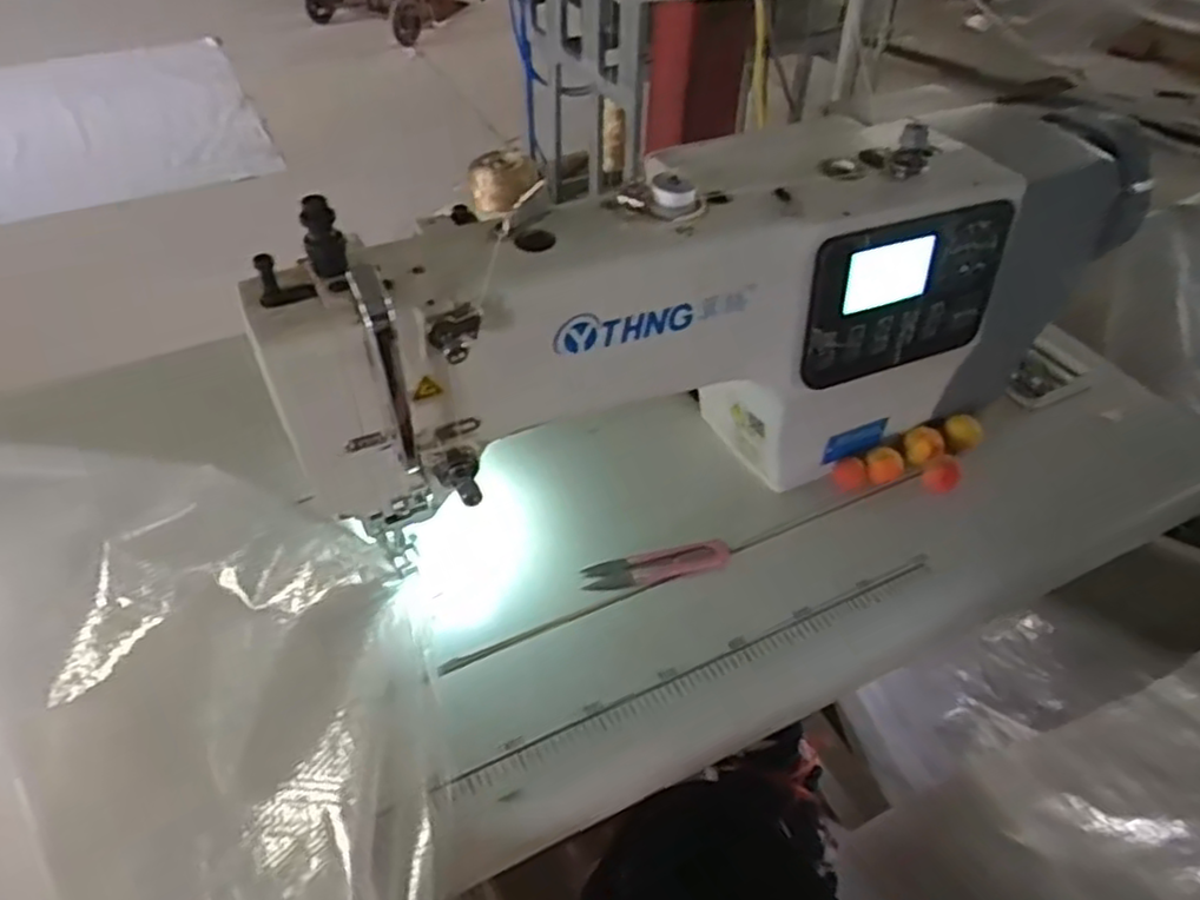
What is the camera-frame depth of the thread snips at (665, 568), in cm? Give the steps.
Edges: (586, 582), (731, 553)
Real span across the line of sight ≈ 10.2 cm
Span in pixels = √((731 - 586)² + (582 - 553)²) = 148 px
Focal length ≈ 810 px
Distance = focal length · real span / span in pixels = 810 · 10.2 / 148 = 55.8 cm
